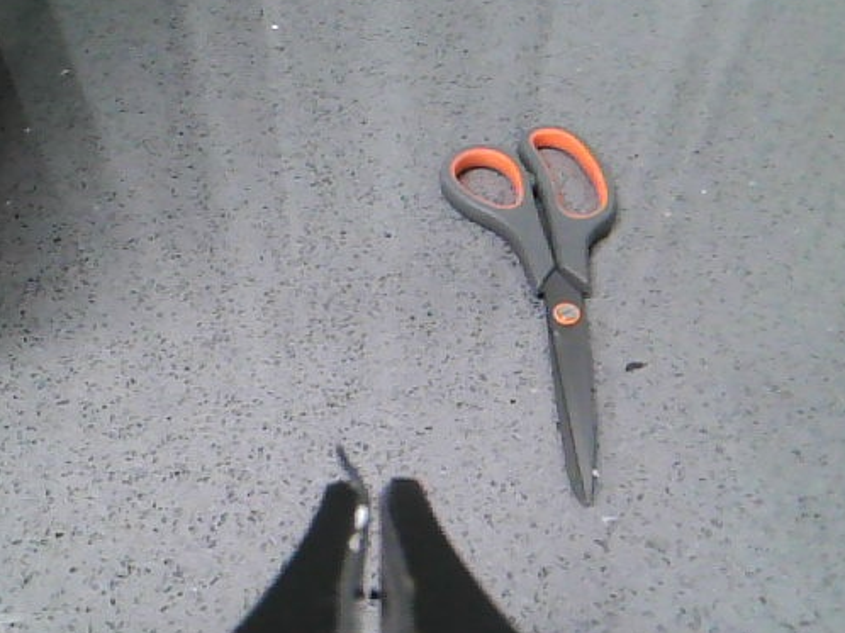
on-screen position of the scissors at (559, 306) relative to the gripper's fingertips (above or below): above
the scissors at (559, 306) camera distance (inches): 13.4
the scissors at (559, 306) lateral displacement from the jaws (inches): right 3.0
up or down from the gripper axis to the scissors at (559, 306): down
